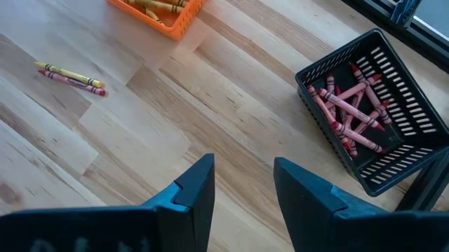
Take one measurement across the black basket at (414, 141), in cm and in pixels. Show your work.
Real size: about 15.4 cm
Edge pixels: (335, 51), (412, 173)
Size in the image = sqrt((412 - 335)^2 + (173 - 51)^2) = 144 px
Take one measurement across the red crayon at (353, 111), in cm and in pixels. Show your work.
Real size: about 9.2 cm
Edge pixels: (319, 90), (384, 130)
Size in the image = sqrt((384 - 319)^2 + (130 - 90)^2) = 76 px
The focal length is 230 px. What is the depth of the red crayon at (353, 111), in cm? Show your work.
Distance = focal length * real size / size in the image = 230 * 9.2 / 76 = 27.8 cm
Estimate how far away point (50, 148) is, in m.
0.291
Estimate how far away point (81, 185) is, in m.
0.287
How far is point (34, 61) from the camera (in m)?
0.303
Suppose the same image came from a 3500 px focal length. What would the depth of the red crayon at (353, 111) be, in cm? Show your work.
Distance = focal length * real size / size in the image = 3500 * 9.2 / 76 = 423.7 cm
